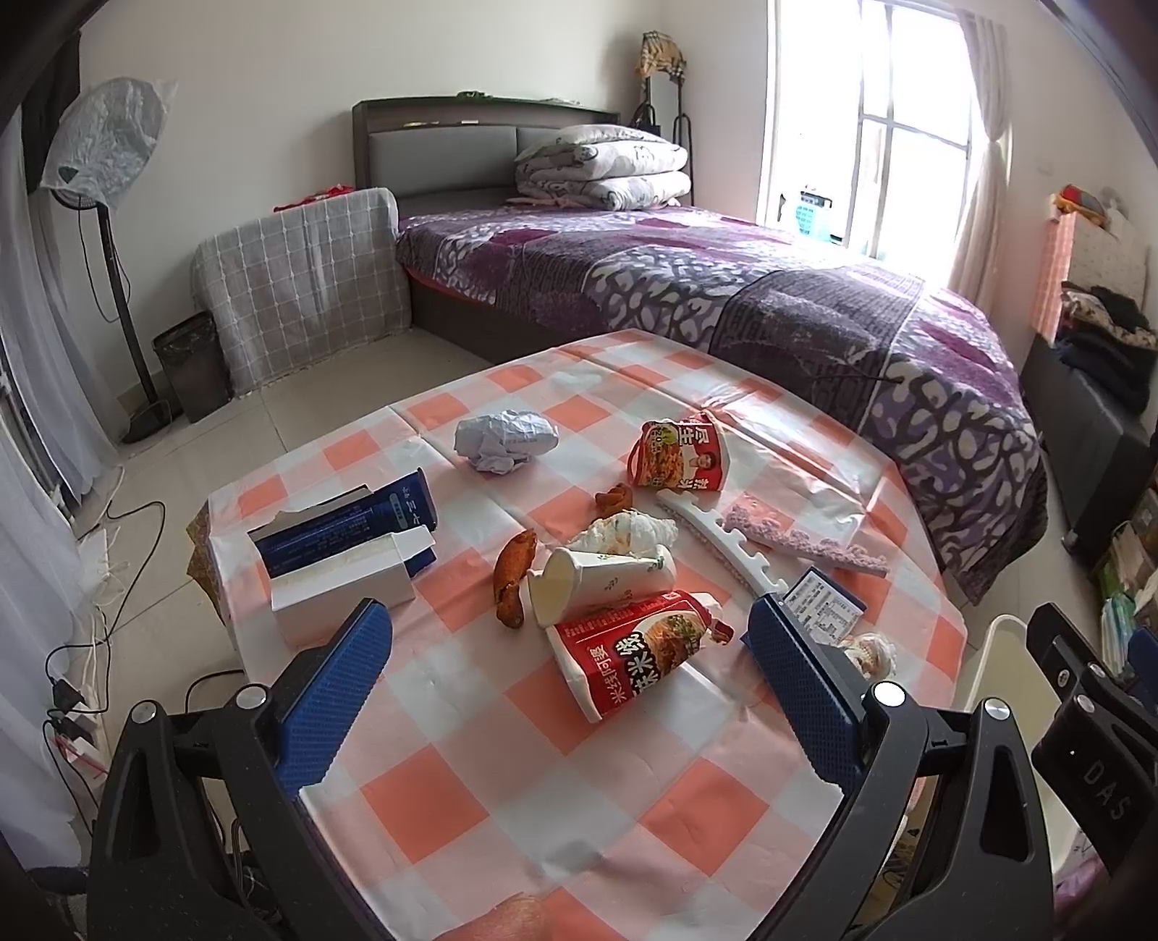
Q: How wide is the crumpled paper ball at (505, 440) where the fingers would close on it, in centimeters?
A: 5.3 cm.
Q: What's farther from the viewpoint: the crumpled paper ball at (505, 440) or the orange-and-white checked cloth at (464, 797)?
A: The crumpled paper ball.
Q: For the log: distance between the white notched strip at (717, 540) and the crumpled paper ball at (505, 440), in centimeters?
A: 19.7 cm.
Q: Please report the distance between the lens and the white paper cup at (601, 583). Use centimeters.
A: 23.9 cm.
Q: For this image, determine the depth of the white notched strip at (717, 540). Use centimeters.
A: 33.1 cm.
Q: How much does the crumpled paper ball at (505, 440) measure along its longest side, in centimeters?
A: 9.2 cm.
